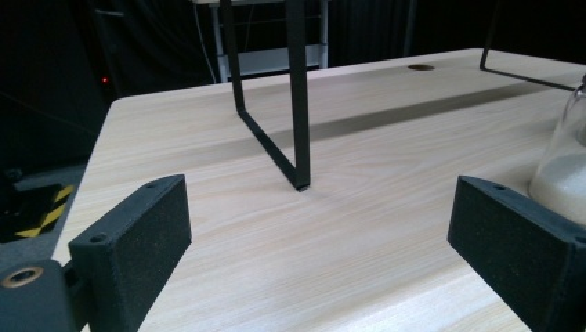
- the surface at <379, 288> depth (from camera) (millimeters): 207
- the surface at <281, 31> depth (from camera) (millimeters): 2040
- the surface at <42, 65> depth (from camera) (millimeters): 1456
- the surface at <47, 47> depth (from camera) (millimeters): 1437
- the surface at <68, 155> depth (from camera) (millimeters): 1664
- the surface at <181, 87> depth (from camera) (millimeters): 2094
